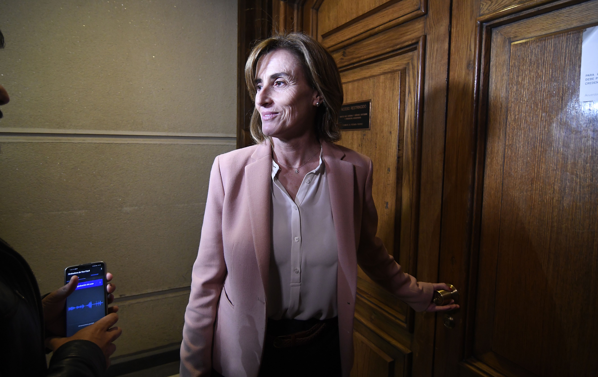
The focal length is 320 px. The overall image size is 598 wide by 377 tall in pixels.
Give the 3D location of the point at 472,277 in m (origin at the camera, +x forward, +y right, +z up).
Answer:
(1.22, 0.65, -0.33)

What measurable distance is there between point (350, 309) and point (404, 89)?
952 millimetres

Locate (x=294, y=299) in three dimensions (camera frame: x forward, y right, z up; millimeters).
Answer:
(1097, -17, -376)

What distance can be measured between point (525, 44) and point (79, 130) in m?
2.18

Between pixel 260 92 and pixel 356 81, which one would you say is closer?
pixel 260 92

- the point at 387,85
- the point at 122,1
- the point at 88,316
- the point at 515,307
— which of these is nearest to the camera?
the point at 88,316

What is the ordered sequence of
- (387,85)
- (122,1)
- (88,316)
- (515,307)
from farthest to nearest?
(122,1) > (387,85) > (515,307) > (88,316)

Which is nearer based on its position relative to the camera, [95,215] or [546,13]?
[546,13]

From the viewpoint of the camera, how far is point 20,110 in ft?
5.79

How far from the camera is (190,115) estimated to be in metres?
2.19

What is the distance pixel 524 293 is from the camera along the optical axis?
1079mm

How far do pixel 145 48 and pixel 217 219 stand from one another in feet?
4.89

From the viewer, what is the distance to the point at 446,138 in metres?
1.26

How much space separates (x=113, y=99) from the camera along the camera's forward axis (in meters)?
1.96

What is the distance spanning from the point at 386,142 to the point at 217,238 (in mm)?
902

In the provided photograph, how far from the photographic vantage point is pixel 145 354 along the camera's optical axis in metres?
2.15

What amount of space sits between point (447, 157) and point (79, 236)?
205 centimetres

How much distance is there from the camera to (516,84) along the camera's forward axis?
1070 millimetres

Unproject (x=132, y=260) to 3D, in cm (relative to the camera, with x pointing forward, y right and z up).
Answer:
(210, -108, -46)

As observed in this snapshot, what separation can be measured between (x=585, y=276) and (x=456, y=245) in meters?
0.38

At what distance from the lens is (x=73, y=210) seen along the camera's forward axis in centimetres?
191

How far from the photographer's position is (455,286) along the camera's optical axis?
1.25 metres

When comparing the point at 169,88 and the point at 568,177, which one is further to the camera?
the point at 169,88
